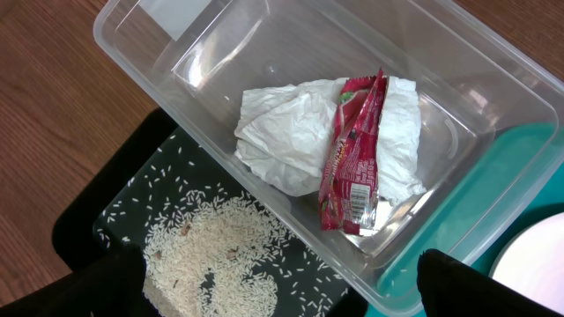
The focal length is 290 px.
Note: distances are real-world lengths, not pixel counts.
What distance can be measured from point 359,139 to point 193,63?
7.82 inches

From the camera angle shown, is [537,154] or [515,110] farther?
[515,110]

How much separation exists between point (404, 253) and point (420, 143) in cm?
10.7

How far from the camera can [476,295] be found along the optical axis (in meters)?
0.068

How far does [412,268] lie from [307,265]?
0.101 m

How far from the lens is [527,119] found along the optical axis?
0.710ft

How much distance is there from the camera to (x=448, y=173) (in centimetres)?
27.4

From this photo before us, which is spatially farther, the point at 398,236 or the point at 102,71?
the point at 102,71

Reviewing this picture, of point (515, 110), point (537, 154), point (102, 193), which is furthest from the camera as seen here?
point (102, 193)

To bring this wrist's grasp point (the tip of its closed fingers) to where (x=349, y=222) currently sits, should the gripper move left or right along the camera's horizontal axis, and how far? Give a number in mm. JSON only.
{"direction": "right", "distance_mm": 53}

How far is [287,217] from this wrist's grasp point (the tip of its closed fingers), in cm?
10.2

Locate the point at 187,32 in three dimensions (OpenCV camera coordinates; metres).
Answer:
(-0.100, -0.133, 0.298)

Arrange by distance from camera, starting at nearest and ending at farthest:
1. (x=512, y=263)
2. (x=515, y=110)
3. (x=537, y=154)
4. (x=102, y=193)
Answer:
(x=537, y=154) → (x=515, y=110) → (x=512, y=263) → (x=102, y=193)

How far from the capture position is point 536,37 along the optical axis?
28.1cm

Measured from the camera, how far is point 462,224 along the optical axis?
0.883 ft

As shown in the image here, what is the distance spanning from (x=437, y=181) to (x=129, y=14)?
12.34 inches

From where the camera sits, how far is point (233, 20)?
313mm

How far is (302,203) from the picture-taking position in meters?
0.265

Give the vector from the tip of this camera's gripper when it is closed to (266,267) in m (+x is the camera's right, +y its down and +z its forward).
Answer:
(-0.016, 0.076, 0.196)

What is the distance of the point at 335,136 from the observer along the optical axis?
23.9 centimetres

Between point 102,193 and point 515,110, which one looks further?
point 102,193

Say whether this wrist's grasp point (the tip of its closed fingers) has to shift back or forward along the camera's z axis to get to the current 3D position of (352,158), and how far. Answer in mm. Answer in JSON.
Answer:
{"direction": "forward", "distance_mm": 141}

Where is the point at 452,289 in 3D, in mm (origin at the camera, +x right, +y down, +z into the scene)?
(46, 35, 77)

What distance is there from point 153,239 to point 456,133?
0.329 metres

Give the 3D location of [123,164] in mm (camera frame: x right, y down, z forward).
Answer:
(-163, 5, 291)

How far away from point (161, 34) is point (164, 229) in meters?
0.199

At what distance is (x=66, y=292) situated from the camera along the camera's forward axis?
62 mm
